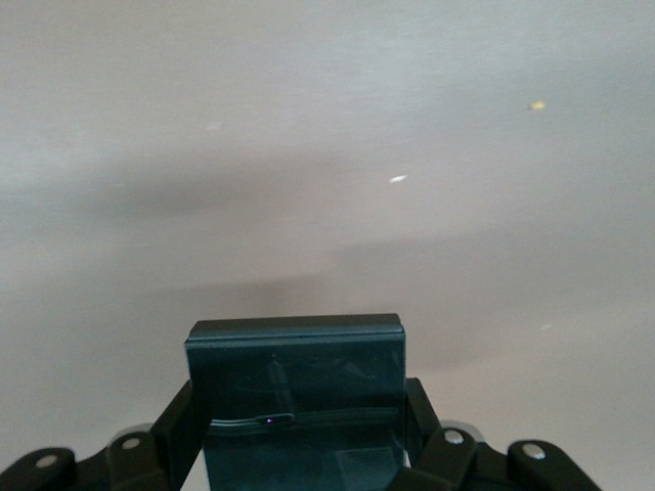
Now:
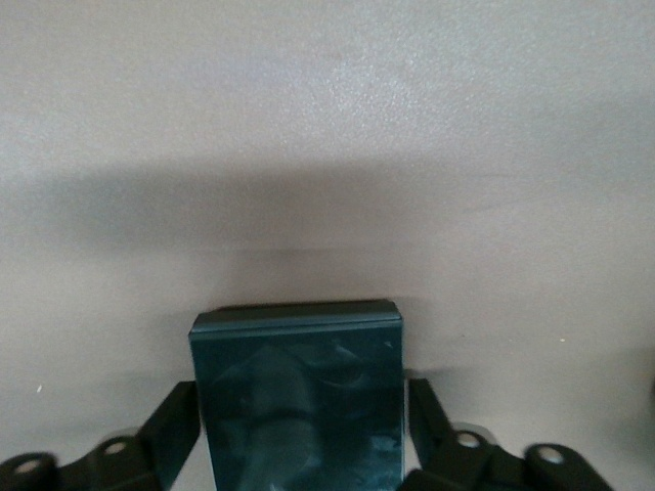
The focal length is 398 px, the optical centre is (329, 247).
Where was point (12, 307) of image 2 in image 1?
[554, 272]
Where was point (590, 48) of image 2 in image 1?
out of view
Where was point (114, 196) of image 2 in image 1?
[628, 200]
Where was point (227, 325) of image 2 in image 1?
moved
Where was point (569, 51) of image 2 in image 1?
out of view
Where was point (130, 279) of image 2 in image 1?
[624, 248]
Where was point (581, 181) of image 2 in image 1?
out of view
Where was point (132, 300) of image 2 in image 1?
[622, 260]
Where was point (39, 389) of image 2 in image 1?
[555, 322]
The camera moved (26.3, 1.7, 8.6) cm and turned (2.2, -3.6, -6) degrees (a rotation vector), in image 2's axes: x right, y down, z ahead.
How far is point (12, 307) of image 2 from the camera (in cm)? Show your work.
Same point in image 1: (554, 272)
Lens distortion: small
Corrected for the turn = (554, 272) rotated by (-2.2, 3.6, 6) degrees = (584, 314)
Shift in x = 584 − 12 = 572 px
Pixels from centre = 584 − 329 = 255 px
Depth = (focal length × move right − pixels from centre × move ahead) ÷ shift = (398 × 26.3 − 255 × 8.6) ÷ 572 = (10467.4 − 2193) ÷ 572 = 8274.4 ÷ 572 = 14.5 cm
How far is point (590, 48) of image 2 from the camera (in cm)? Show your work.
Same point in image 1: out of view, so can't triangulate
Depth by eye ≈ 12.2 cm
